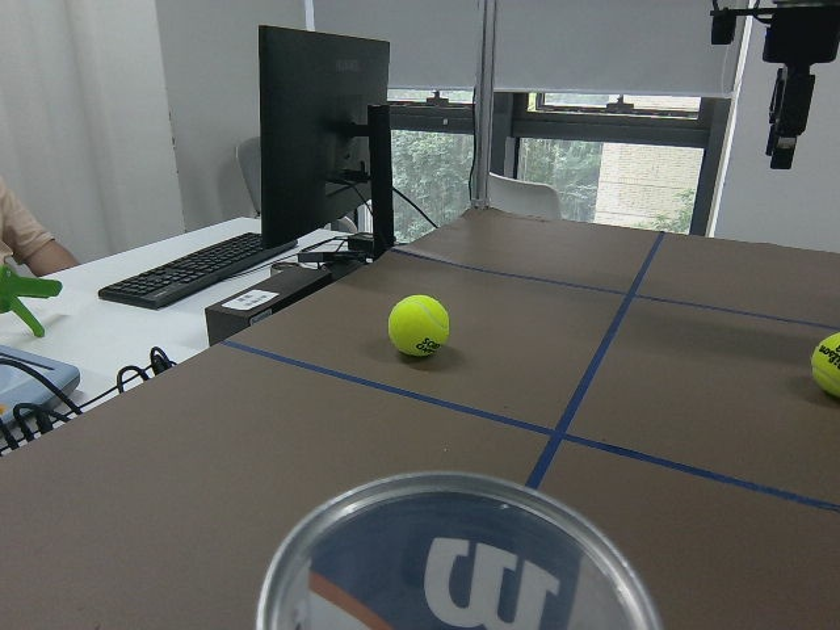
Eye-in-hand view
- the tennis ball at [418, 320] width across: 6.5 cm.
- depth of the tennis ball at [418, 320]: 65.8 cm.
